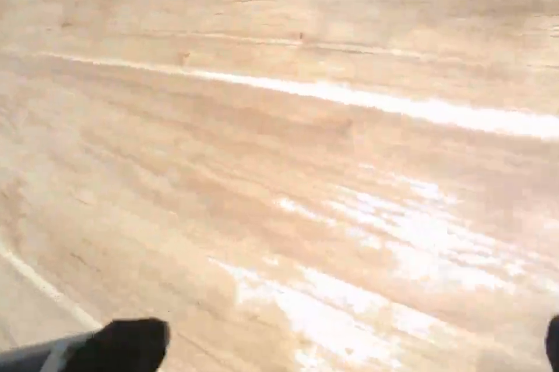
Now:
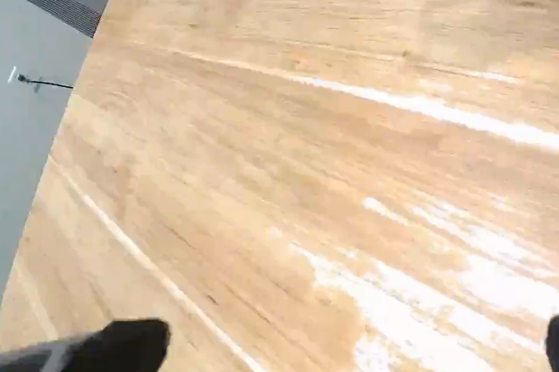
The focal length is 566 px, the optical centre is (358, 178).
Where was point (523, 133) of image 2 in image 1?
[439, 111]
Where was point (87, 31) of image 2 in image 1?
out of view
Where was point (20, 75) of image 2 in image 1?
out of view
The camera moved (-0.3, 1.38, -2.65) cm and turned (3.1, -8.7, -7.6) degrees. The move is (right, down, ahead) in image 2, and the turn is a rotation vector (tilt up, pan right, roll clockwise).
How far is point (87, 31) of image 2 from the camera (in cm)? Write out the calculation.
In image 1: out of view, so can't triangulate
Depth ≈ 104.5 cm
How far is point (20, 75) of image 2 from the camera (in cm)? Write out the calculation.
In image 1: out of view, so can't triangulate
Depth ≈ 227.0 cm
